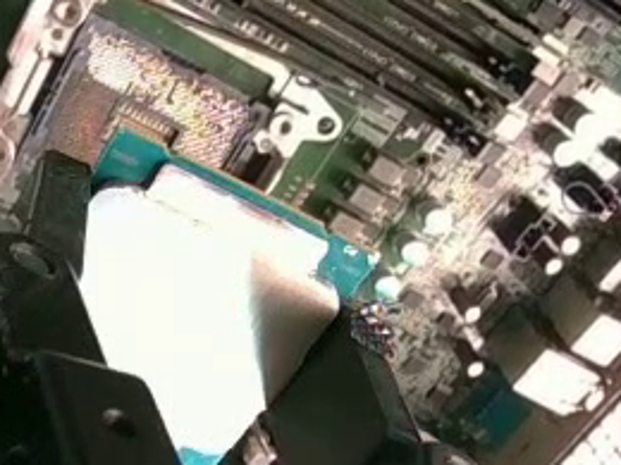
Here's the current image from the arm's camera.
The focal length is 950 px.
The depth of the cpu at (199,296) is 14.6 cm.
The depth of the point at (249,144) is 28.5 cm.
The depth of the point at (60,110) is 26.8 cm.
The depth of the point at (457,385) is 34.0 cm.
